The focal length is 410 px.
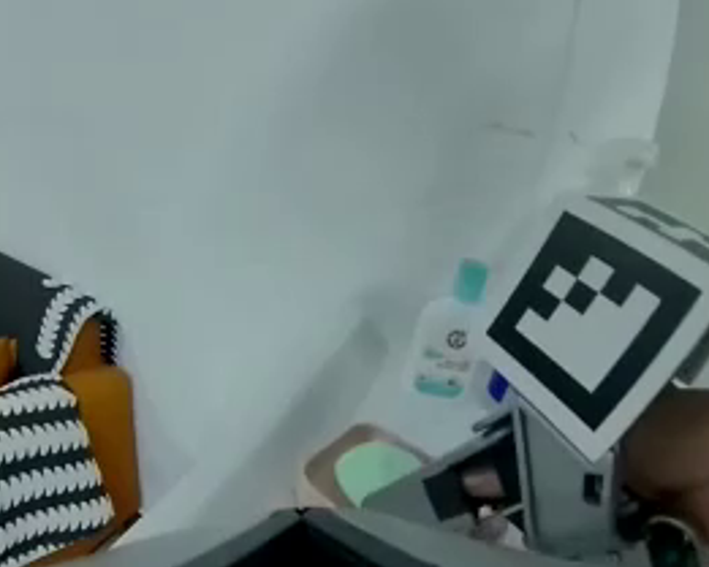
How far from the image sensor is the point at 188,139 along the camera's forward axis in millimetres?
498

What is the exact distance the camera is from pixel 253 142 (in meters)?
0.469

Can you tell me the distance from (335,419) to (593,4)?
0.434m

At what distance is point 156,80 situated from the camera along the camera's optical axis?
1.617 feet

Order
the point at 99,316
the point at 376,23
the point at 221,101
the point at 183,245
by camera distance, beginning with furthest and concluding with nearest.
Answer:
the point at 99,316, the point at 183,245, the point at 221,101, the point at 376,23

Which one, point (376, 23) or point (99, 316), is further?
point (99, 316)

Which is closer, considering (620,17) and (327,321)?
(620,17)

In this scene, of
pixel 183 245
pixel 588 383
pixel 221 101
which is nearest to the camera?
pixel 588 383

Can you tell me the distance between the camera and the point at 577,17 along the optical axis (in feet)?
1.090

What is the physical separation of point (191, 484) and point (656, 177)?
1.995ft

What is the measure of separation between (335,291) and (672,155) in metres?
0.468

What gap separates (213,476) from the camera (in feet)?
0.638

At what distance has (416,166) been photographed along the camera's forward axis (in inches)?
16.47

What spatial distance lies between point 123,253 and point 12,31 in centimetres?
53.3

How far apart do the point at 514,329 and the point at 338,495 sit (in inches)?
6.00

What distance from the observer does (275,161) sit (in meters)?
0.467

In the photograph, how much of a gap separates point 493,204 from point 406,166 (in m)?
0.096

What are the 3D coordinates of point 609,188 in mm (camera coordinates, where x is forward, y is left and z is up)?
(264, -177, 67)

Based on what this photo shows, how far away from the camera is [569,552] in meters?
0.114

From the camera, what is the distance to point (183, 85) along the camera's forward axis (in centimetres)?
48.1

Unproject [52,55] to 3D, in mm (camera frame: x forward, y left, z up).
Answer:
(546, 499, 404)

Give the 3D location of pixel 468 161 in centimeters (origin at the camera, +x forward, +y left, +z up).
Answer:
(40.1, -11.4, 12.2)
